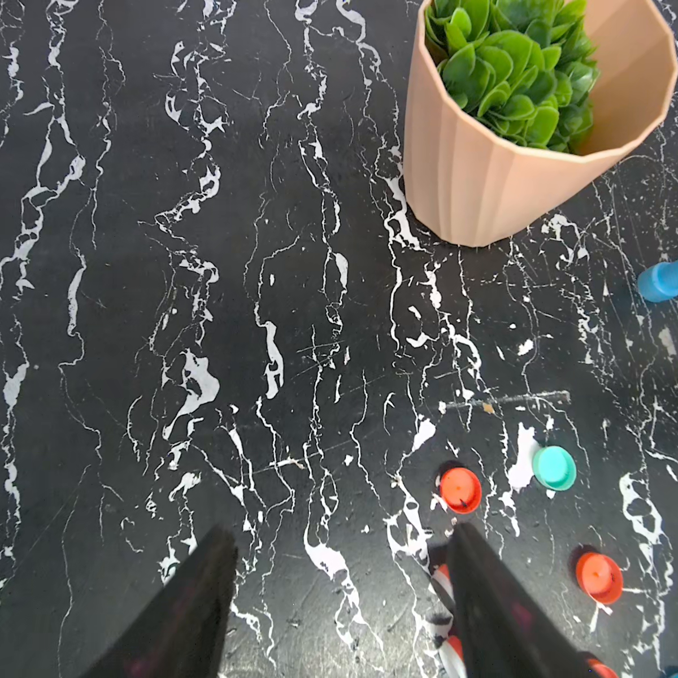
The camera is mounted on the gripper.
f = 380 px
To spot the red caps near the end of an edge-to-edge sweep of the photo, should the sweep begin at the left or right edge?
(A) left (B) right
(A)
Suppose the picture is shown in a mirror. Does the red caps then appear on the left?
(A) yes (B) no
(A)
